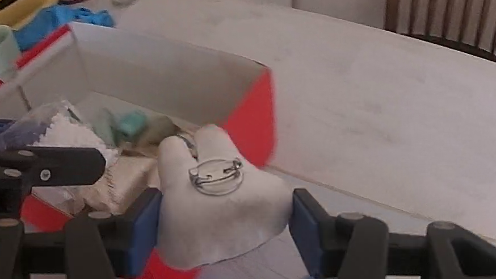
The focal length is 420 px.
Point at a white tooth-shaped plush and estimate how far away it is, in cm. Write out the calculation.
Pixel: (201, 228)
Edge pixels: (163, 196), (291, 197)
Size in pixels = √((291 - 163)² + (197 - 196)²) = 128 px
Real size ≈ 4.1 cm
Depth = focal length × real size / size in pixels = 420 × 4.1 / 128 = 13.5 cm
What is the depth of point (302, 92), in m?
0.517
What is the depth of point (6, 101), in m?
0.434
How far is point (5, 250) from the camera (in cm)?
7.2
